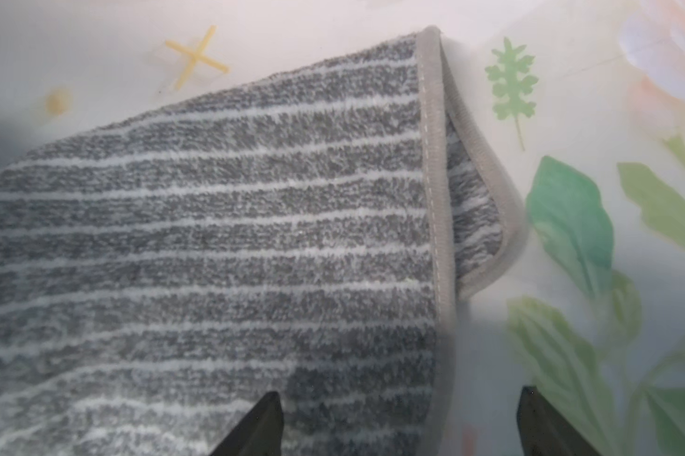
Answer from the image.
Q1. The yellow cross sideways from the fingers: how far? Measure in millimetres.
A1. Left: 90 mm.

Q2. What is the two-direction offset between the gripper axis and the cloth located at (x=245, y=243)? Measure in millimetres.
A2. Left: 54 mm, then up: 28 mm.

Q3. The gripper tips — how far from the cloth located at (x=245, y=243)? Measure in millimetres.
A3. Roughly 72 mm.

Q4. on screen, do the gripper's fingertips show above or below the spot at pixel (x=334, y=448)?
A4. Above.

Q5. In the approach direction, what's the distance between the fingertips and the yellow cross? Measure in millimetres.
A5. Roughly 96 mm.

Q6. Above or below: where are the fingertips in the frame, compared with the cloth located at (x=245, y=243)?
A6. Below.

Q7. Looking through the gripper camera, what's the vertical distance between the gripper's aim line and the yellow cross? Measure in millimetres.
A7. Up: 86 mm.

